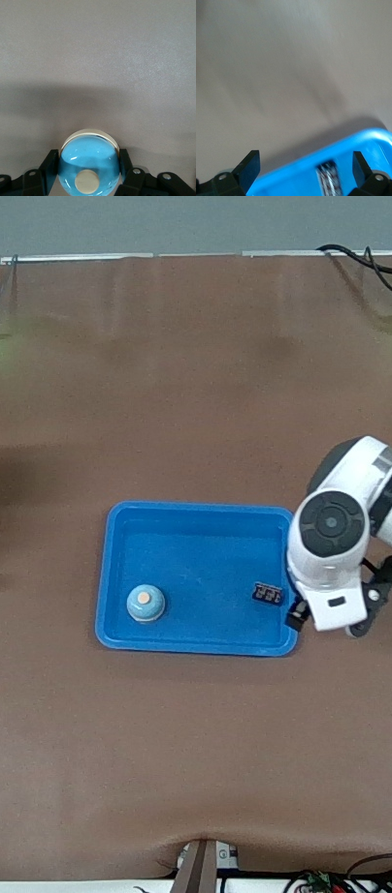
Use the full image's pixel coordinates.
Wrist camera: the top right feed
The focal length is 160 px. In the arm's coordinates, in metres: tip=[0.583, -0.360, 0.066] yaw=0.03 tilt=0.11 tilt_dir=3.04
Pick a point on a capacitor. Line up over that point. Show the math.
Capacitor: at (328, 180)
Spot straight below the gripper: (314, 137)
Gap right in the picture ~ 0.021 m
Gap up in the picture ~ -0.048 m
Picture right, in the arm's axes = (cos(yaw), sin(yaw)) = (cos(0.03), sin(0.03)) = (1.000, 0.030)
Picture up, in the arm's axes = (-sin(yaw), cos(yaw)) = (-0.030, 1.000)
Move = gap right * picture right + gap up * picture up = 0.021 * (1.000, 0.030) + (-0.048) * (-0.030, 1.000) = (0.022, -0.047) m
New position = tip + move = (0.583, -0.360) + (0.022, -0.047) = (0.605, -0.407) m
Distance to move = sqrt(0.022**2 + (-0.047)**2) = 0.052 m
Lined up before moving (within 0.02 m)? 0.052 >= 0.02, so no
